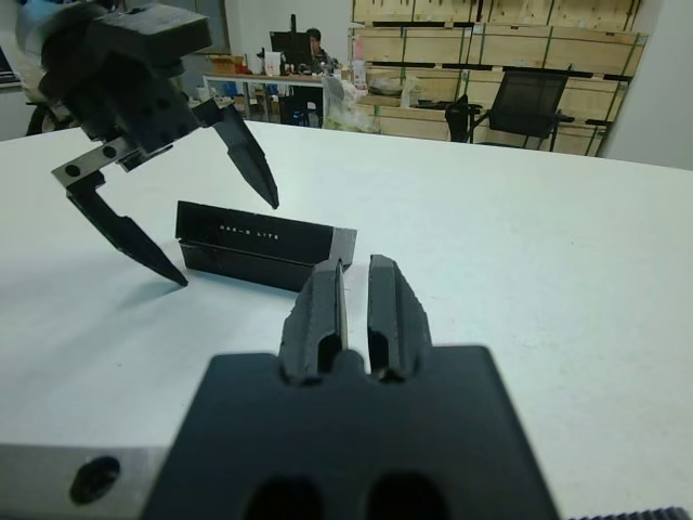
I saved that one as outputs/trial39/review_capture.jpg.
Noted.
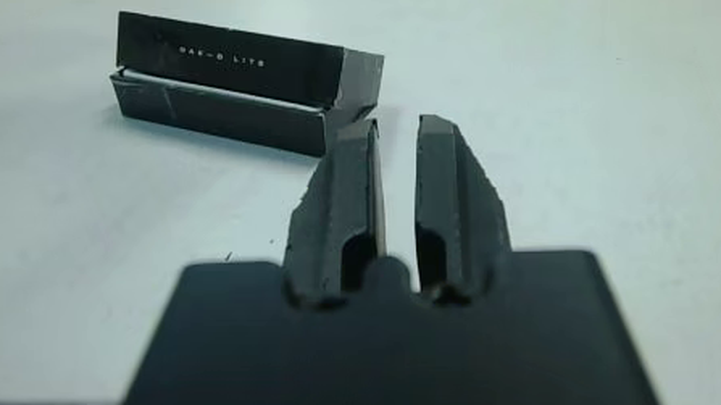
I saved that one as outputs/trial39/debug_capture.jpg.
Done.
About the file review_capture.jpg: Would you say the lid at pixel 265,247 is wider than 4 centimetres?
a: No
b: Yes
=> a
